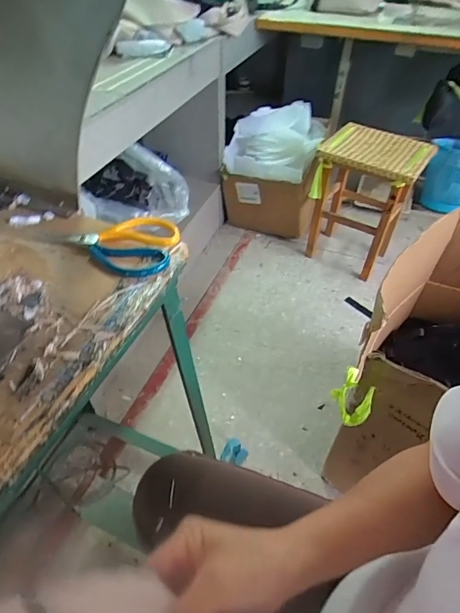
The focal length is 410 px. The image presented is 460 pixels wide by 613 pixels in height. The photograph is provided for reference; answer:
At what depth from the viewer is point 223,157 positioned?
170.3cm

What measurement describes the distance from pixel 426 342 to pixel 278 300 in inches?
25.53

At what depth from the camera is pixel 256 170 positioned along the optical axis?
1.605m

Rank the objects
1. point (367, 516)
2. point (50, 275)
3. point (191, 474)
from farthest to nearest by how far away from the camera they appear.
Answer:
point (191, 474), point (50, 275), point (367, 516)

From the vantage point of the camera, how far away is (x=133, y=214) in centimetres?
121.9

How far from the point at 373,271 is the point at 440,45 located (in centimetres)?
83.1

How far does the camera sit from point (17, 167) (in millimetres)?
575

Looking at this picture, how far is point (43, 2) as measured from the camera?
1.253 ft

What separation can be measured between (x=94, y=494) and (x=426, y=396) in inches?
29.29

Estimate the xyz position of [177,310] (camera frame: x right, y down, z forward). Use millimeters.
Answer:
(-76, 5, 588)

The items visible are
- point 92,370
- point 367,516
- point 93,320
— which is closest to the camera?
point 367,516

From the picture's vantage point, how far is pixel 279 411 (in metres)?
1.258

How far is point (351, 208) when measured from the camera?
2035 mm

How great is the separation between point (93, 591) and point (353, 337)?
131.7 cm

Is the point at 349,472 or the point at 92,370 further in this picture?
the point at 349,472

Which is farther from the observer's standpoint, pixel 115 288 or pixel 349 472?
pixel 349 472

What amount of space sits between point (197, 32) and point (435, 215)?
132.9 centimetres

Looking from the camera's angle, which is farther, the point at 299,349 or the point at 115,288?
the point at 299,349

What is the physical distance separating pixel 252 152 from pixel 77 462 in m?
1.296

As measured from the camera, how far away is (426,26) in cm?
141.0

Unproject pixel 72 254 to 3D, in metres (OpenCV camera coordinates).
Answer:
(-0.203, -0.068, 0.524)

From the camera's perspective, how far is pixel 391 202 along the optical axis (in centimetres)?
138.1

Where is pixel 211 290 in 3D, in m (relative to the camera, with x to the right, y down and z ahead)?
(-0.077, -0.063, 1.641)
